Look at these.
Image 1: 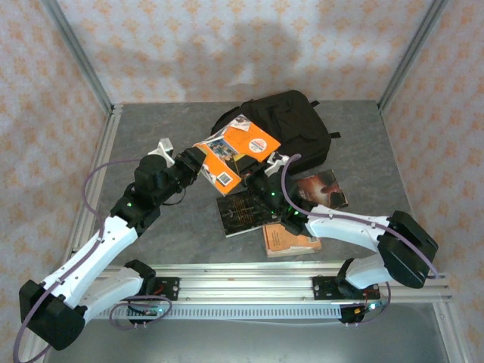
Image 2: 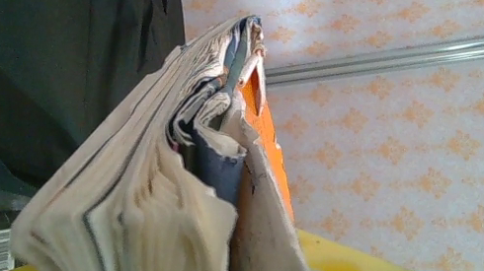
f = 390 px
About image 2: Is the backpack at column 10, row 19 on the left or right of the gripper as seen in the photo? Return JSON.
{"result": "left"}
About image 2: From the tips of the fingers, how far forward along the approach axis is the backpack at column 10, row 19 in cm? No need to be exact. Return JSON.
{"result_cm": 21}
